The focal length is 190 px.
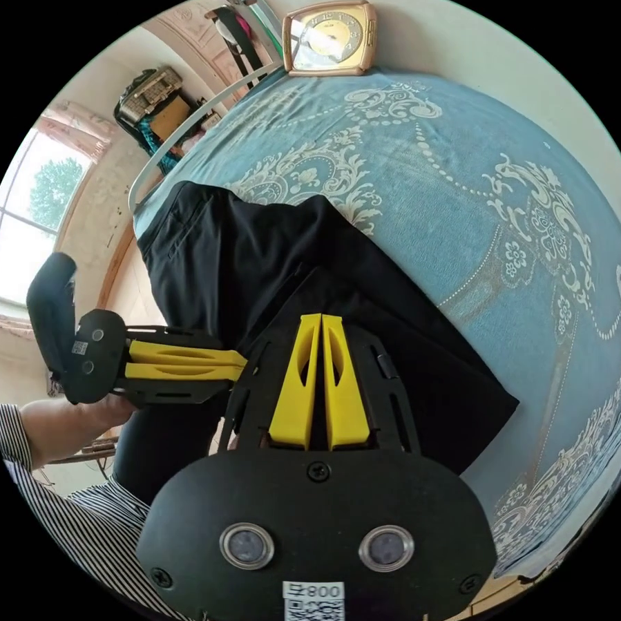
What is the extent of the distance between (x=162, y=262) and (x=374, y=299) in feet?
1.455

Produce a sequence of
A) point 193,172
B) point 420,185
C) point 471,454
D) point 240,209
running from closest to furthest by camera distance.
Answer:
1. point 471,454
2. point 420,185
3. point 240,209
4. point 193,172

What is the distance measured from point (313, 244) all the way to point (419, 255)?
0.147m

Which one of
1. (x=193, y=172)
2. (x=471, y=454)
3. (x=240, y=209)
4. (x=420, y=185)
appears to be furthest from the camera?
(x=193, y=172)

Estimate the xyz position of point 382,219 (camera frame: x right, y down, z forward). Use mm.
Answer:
(106, -139, 263)

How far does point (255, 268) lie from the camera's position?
294 mm

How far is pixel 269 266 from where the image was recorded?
11.25 inches

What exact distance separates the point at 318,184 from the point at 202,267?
25.7 cm

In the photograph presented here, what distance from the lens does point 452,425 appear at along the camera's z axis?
6.67 inches

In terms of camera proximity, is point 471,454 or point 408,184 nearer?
point 471,454

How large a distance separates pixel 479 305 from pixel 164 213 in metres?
0.656

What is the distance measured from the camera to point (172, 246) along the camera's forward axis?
35.7cm

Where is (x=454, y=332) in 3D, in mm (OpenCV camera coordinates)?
(178, 25, 199)

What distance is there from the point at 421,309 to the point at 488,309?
0.101 metres

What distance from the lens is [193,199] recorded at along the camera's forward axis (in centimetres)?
34.9

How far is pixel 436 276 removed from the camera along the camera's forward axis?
22.3cm

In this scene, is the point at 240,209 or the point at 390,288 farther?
the point at 240,209

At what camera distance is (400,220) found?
0.830 feet

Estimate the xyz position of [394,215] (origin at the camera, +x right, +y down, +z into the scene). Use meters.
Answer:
(0.125, -0.146, 0.257)

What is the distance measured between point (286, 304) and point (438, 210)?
0.887ft

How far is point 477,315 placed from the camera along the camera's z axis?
0.194 metres

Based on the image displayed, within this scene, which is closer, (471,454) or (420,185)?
(471,454)

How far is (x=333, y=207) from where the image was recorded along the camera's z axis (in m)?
0.263
